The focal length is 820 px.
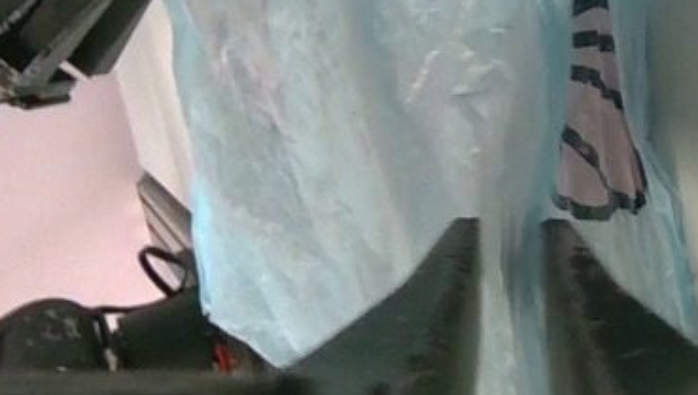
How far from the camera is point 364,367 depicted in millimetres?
82

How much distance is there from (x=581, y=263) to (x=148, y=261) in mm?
828

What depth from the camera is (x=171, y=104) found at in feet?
1.923

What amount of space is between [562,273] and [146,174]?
791 mm

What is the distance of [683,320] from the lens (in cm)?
14.2

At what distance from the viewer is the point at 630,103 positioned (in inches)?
5.64

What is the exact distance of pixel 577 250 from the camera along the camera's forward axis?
0.118 meters

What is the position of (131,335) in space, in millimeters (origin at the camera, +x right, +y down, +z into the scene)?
(-140, 91, 589)

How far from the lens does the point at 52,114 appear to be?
86.2 centimetres

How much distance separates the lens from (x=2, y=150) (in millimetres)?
855

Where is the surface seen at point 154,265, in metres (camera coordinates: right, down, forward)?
(-0.189, 0.067, 0.881)

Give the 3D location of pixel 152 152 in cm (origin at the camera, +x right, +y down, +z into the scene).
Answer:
(-16.3, -4.0, 74.0)

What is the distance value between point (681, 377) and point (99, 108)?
2.806 feet

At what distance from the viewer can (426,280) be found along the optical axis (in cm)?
11.0

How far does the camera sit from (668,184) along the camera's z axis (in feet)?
0.454
